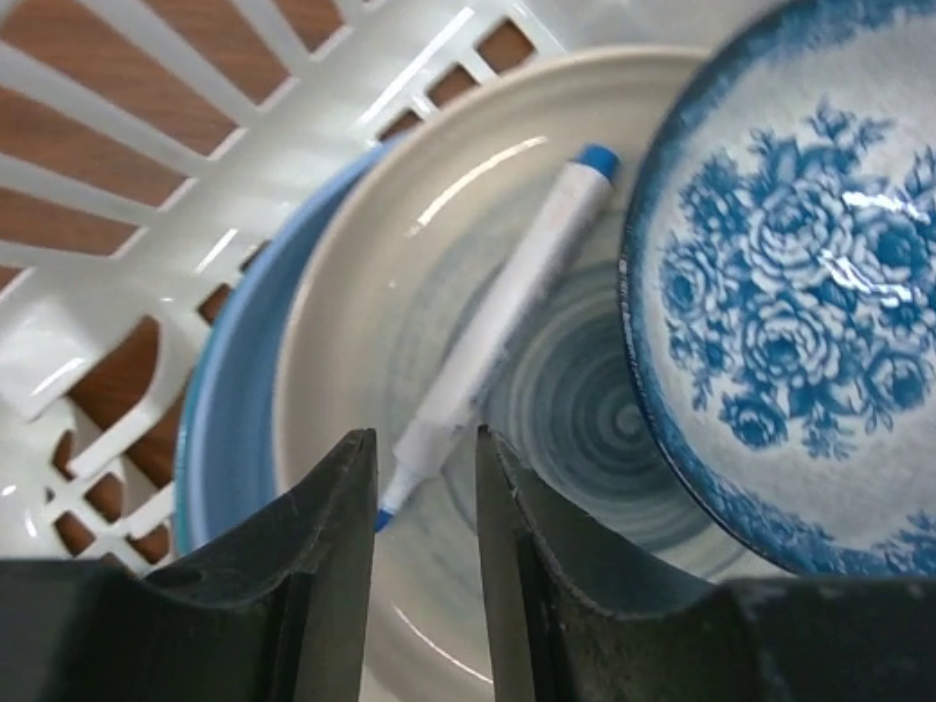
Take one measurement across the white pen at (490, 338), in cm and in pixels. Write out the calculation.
Physical size ≈ 1.2 cm
Opposite edges: (468, 324), (508, 349)
Size in the image = √((508 - 468)² + (349 - 324)²) = 47 px
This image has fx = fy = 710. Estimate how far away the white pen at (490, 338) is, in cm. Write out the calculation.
Distance = focal length × physical size / size in the image = 710 × 1.2 / 47 = 18.1 cm
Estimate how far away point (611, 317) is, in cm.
18.5
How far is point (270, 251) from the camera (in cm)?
17.5
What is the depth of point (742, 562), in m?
0.19
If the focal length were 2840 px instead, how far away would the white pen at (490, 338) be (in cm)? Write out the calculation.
Distance = focal length × physical size / size in the image = 2840 × 1.2 / 47 = 72.5 cm
